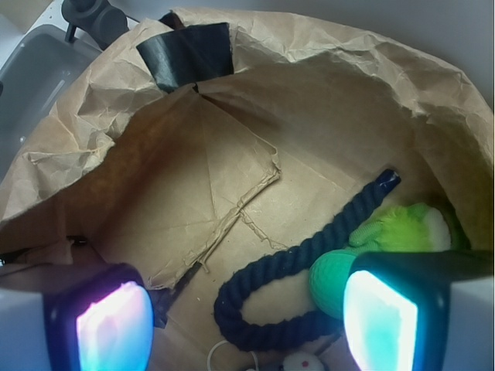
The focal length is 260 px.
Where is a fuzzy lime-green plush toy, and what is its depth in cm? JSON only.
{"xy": [416, 228], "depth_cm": 15.1}
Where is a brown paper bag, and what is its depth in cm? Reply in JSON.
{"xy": [219, 175], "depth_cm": 19.6}
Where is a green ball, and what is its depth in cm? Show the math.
Pixel: (329, 272)
Edges: (322, 310), (335, 250)
Size in the image = sqrt((335 - 322)^2 + (310 - 250)^2) = 61 px
True size: about 3.6 cm
Distance = focal length * true size / size in the image = 260 * 3.6 / 61 = 15.3 cm
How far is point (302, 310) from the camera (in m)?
0.173
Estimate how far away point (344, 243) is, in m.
0.166
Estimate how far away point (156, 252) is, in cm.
19.1
